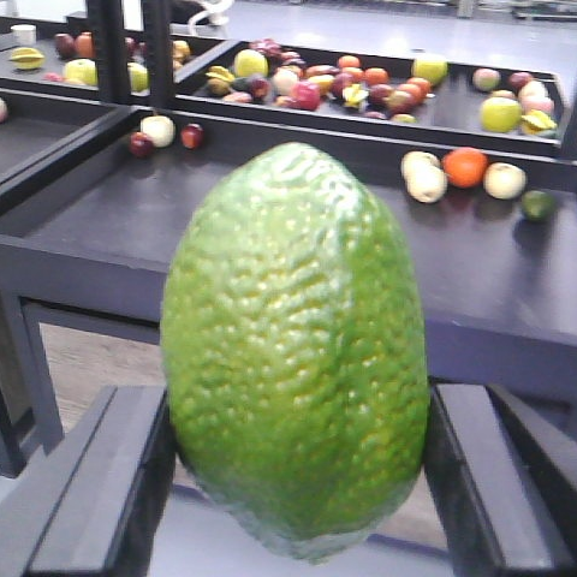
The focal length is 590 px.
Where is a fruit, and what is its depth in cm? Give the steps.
Pixel: (464, 165)
Edges: (460, 148), (472, 185)
Span in the image = sqrt((472 - 460)^2 + (185 - 148)^2) = 39 px
Physical span: about 9.0 cm
Distance = focal length * physical span / span in the image = 590 * 9.0 / 39 = 136.2 cm
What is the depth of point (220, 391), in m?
0.106
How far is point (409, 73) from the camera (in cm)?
214.8
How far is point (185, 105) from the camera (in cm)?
166.5
